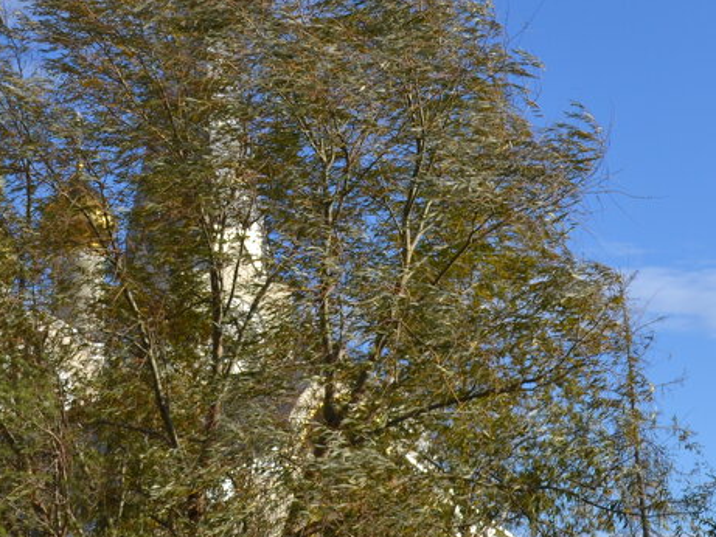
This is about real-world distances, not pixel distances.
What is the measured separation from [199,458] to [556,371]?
3.04m

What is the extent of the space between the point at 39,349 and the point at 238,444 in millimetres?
2228

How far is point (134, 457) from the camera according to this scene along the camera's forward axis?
14.2 meters

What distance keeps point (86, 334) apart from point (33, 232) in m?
1.12

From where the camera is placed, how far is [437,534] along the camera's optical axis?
13.7 m

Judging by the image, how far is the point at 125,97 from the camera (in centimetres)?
1448

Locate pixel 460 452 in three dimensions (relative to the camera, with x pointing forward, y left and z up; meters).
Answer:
(14.43, -0.84, -1.52)

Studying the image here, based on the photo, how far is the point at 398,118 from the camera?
13.9 metres

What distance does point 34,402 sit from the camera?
13.2m

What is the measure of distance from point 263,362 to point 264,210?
1262 millimetres

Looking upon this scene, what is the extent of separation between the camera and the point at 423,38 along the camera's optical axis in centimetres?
1409

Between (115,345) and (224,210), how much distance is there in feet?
5.10

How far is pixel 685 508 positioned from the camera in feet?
51.7

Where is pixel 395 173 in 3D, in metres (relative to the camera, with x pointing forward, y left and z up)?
(14.00, -0.30, 0.78)

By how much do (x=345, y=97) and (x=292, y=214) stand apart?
3.71 feet

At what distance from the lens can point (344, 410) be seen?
1388 cm

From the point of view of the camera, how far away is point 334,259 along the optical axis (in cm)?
1350

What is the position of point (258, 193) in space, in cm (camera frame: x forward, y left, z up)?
(1406, 82, 62)
